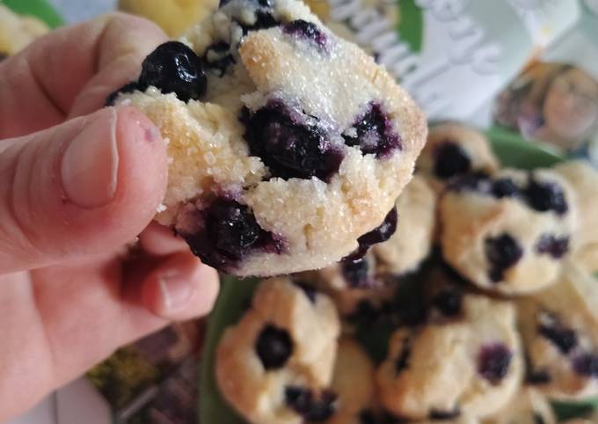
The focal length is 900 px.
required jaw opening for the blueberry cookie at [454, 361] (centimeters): 4.0
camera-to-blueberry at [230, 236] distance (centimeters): 12.5
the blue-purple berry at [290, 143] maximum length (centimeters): 1.5
